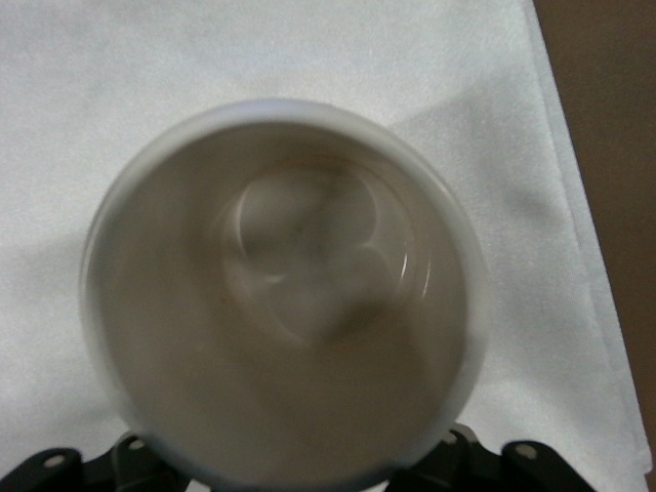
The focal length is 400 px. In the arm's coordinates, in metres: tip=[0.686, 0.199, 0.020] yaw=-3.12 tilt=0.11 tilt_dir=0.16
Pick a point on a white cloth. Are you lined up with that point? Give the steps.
White cloth: at (98, 76)
Spot straight below the gripper: (309, 376)
Error right in the picture ≈ -0.089 m
Error up in the picture ≈ 0.132 m
Picture right, in the arm's axes = (cos(yaw), sin(yaw)) = (cos(-3.12), sin(-3.12)) = (-1.000, -0.022)
Picture up, in the arm's axes = (-sin(yaw), cos(yaw)) = (0.022, -1.000)
Move = error right × picture right + error up × picture up = -0.089 × (-1.000, -0.022) + 0.132 × (0.022, -1.000) = (0.092, -0.130) m
Goal = tip + move = (0.686, 0.199) + (0.092, -0.130) = (0.778, 0.069) m
Distance to move = √(0.092² + (-0.130)²) = 0.159 m
Lined up (within 0.02 m)? 0.159 ≥ 0.02, so no
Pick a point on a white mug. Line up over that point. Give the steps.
White mug: at (283, 287)
Spot straight below the gripper: (309, 376)
Error right in the picture ≈ -0.009 m
Error up in the picture ≈ 0.042 m
Picture right, in the arm's axes = (cos(yaw), sin(yaw)) = (cos(-3.12), sin(-3.12)) = (-1.000, -0.022)
Picture up, in the arm's axes = (-sin(yaw), cos(yaw)) = (0.022, -1.000)
Move = error right × picture right + error up × picture up = -0.009 × (-1.000, -0.022) + 0.042 × (0.022, -1.000) = (0.010, -0.042) m
Goal = tip + move = (0.686, 0.199) + (0.010, -0.042) = (0.696, 0.157) m
Distance to move = √(0.010² + (-0.042)²) = 0.043 m
Lined up before the move (within 0.02 m)? 0.043 ≥ 0.02, so no
